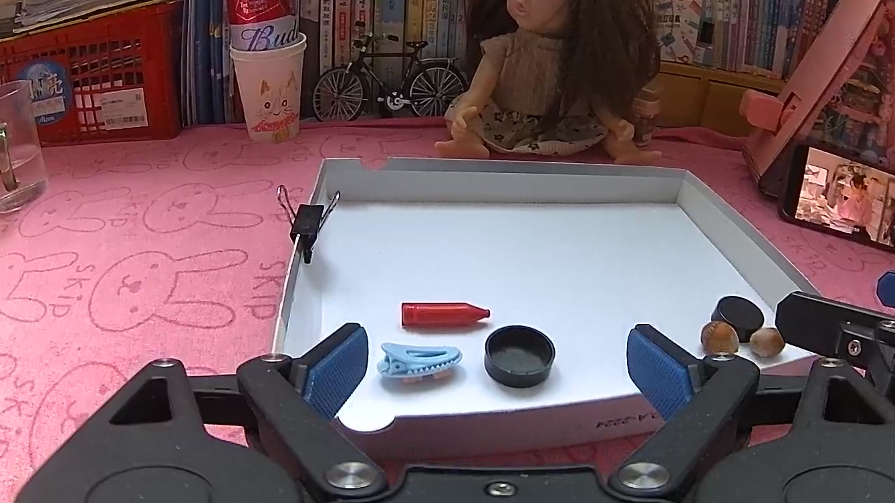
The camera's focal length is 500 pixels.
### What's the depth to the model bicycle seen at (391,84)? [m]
About 0.535 m

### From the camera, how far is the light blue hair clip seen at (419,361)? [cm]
About 21.7 cm

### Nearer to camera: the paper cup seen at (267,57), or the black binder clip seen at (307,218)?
The black binder clip

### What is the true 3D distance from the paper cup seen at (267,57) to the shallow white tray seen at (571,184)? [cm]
About 29.5 cm

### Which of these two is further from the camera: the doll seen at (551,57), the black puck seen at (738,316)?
The doll

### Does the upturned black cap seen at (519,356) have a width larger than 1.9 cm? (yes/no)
Yes

